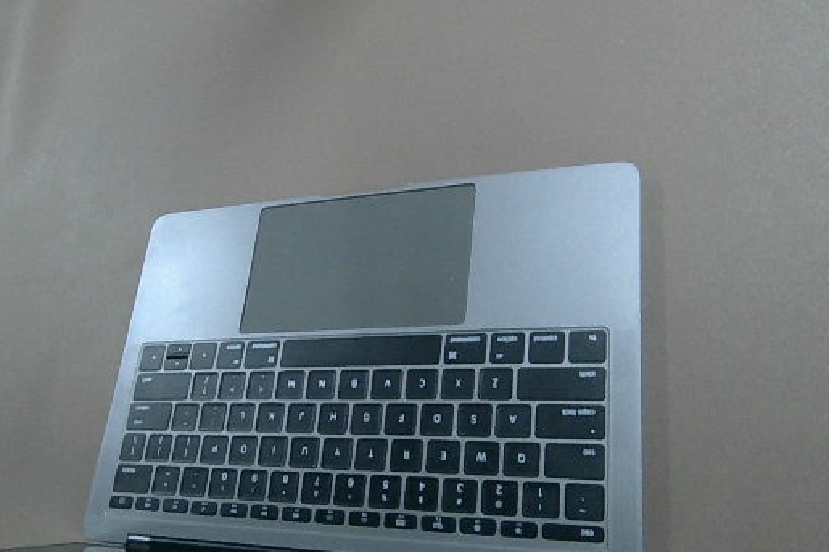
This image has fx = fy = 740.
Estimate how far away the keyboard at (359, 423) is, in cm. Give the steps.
True span ~ 10.1 cm
Endpoints: (358, 527), (361, 337)
Span in the image = sqrt((361 - 358)**2 + (527 - 337)**2) = 190 px
Depth = focal length * true span / span in the image = 740 * 10.1 / 190 = 39.3 cm
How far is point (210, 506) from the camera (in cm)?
40.6
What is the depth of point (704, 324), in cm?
34.8
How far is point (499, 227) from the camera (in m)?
0.397
